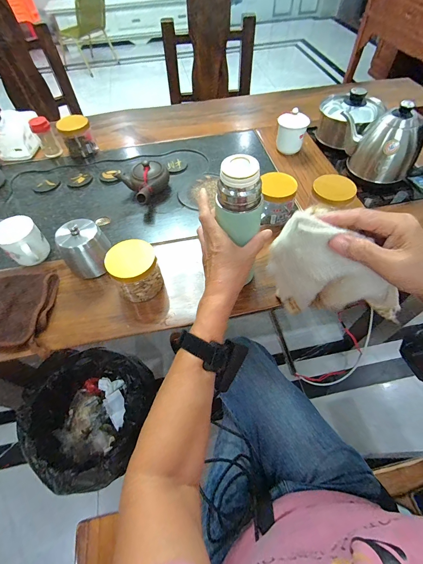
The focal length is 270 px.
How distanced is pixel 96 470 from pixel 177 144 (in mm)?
878

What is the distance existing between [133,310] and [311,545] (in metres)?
0.392

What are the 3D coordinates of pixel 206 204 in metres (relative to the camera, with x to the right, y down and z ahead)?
(-0.007, -0.109, 0.382)

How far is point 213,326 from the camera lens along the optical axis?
34.7cm

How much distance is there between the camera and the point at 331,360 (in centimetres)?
110.4

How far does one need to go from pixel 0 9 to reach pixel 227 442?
1746 millimetres

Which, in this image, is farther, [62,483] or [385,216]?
[62,483]

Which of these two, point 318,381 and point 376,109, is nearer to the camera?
point 376,109

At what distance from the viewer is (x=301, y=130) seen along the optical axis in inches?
26.76

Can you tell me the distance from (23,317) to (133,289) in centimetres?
18.9

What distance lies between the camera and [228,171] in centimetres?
32.8

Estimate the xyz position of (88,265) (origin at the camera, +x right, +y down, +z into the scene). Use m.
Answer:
(-0.236, -0.032, 0.519)

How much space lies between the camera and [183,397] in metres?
0.312

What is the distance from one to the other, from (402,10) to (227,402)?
242.1cm

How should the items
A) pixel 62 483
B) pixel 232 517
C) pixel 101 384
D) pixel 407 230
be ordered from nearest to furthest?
pixel 407 230
pixel 232 517
pixel 62 483
pixel 101 384

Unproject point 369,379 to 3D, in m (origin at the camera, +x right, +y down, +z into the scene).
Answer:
(0.602, 0.372, 1.031)

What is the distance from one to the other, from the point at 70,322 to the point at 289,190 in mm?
486

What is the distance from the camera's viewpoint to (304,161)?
72.3 cm

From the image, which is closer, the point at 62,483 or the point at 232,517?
the point at 232,517

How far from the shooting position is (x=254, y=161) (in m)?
0.336

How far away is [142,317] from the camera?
0.477 meters

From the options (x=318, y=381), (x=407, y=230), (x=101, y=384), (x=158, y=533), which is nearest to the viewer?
(x=158, y=533)

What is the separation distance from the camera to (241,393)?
1.685 feet
